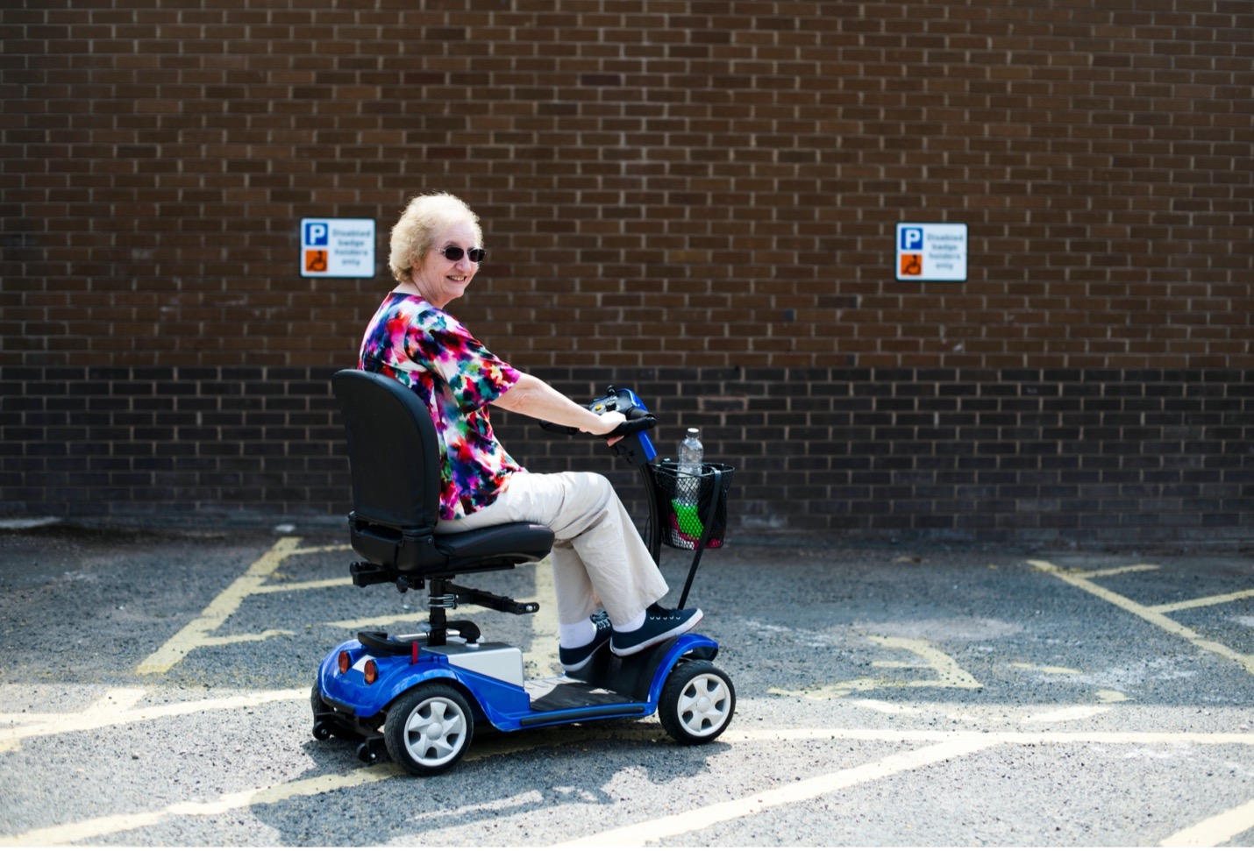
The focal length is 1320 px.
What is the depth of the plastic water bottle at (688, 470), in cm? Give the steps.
Edge pixels: (691, 427), (688, 503)
Real span ~ 27.6 cm
Apparent span = sqrt((691 - 688)**2 + (503 - 427)**2) = 76 px
Depth = focal length * real span / apparent span = 1320 * 27.6 / 76 = 479.4 cm
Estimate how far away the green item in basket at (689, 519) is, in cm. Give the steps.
Edge pixels: (680, 499), (692, 540)
Real span ~ 15.2 cm
Apparent span = sqrt((692 - 680)**2 + (540 - 499)**2) = 43 px
Depth = focal length * real span / apparent span = 1320 * 15.2 / 43 = 466.6 cm
